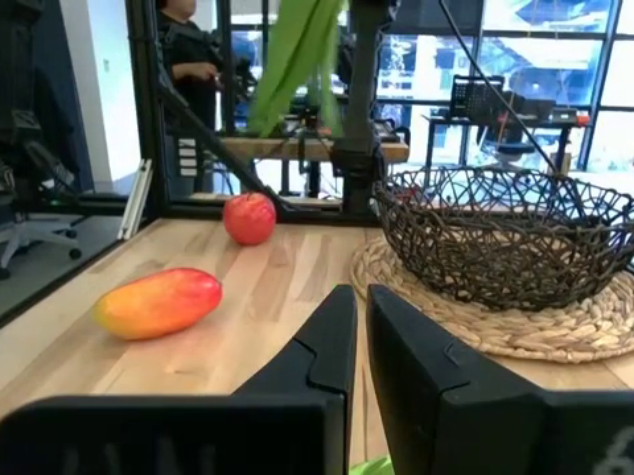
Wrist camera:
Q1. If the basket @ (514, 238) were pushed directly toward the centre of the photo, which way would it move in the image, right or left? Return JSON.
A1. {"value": "left"}

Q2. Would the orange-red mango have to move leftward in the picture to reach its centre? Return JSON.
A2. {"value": "no"}

